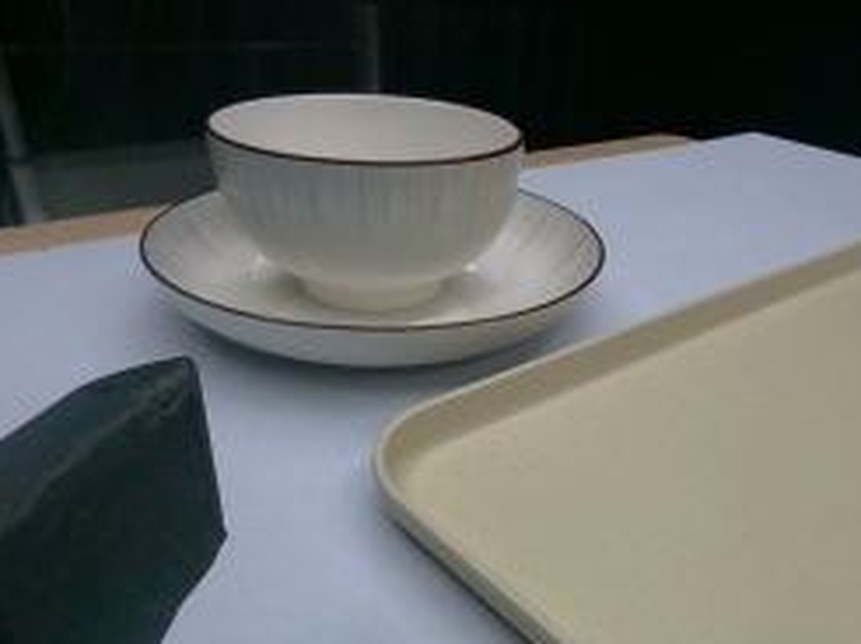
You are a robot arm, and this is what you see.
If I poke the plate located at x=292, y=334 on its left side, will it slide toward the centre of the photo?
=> yes
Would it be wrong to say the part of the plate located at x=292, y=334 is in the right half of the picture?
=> yes
